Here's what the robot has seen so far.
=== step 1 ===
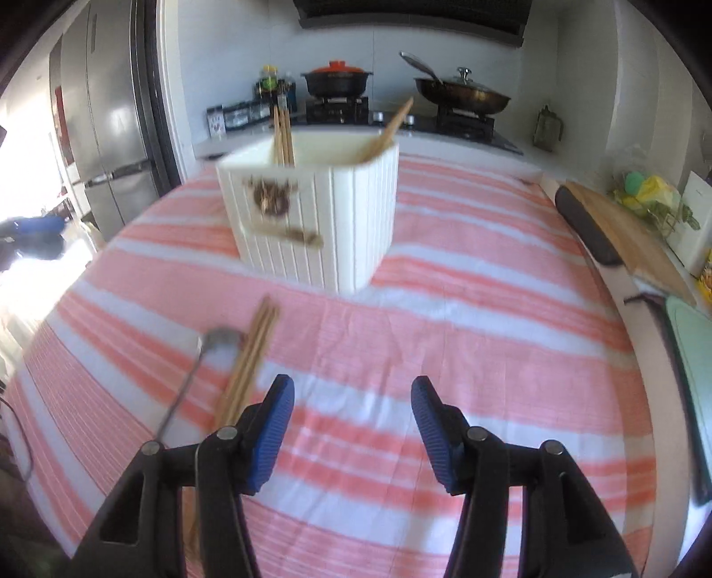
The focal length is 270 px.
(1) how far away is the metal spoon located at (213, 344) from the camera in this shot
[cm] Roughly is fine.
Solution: 23 cm from the camera.
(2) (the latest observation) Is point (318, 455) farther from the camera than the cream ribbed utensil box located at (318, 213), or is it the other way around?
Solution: The cream ribbed utensil box located at (318, 213) is the farther one.
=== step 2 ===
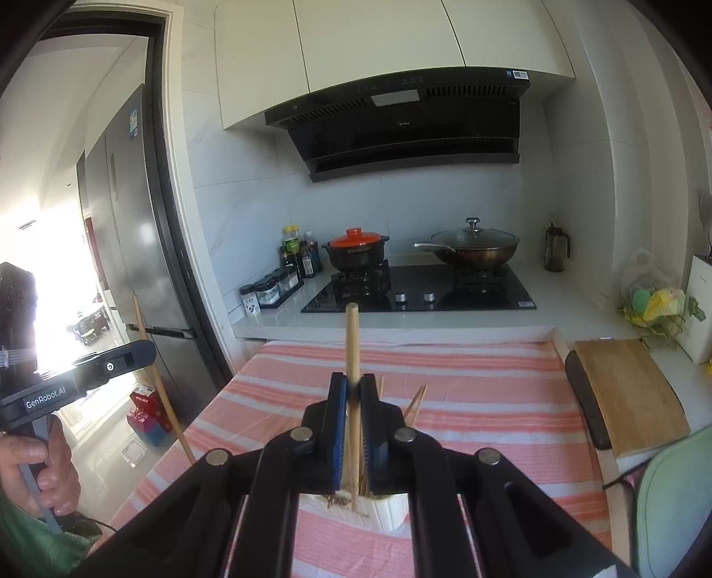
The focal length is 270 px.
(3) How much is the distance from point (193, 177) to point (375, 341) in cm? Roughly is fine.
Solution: My estimate is 78 cm.
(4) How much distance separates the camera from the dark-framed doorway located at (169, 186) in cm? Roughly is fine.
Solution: Looks like 66 cm.
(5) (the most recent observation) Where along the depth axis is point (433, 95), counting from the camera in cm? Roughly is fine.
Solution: I'd estimate 68 cm.
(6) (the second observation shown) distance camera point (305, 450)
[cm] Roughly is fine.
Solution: I'd say 7 cm.
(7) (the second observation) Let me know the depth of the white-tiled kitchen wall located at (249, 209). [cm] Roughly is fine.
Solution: The white-tiled kitchen wall located at (249, 209) sits about 101 cm away.
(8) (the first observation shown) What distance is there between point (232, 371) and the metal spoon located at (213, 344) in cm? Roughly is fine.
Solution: About 4 cm, straight-line.
